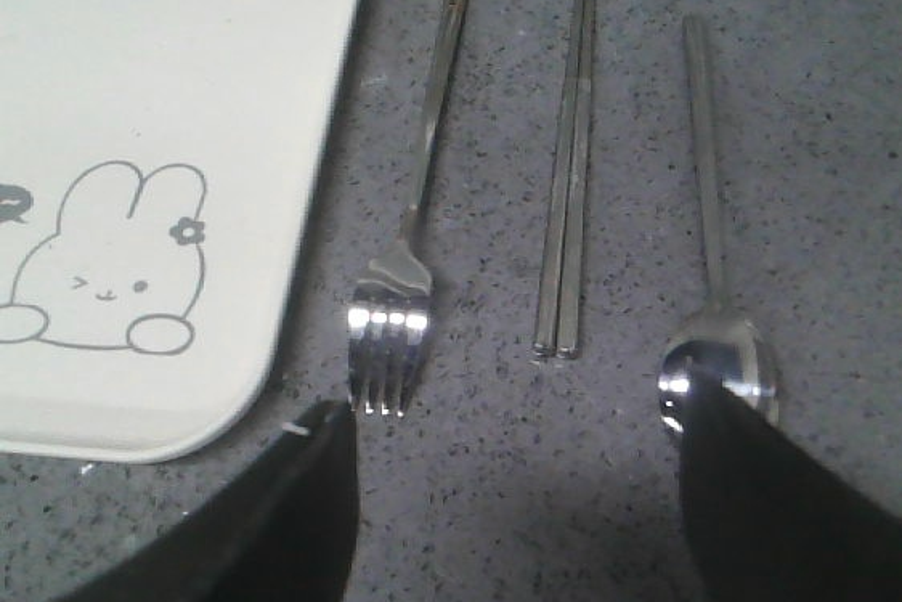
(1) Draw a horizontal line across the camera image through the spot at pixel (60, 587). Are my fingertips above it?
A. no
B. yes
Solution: B.
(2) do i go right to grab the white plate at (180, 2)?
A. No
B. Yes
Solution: A.
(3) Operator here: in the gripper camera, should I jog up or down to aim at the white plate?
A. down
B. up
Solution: B.
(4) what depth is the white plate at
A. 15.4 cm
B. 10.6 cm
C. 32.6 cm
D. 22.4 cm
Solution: C.
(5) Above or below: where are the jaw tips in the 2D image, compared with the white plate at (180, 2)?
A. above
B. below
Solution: B.
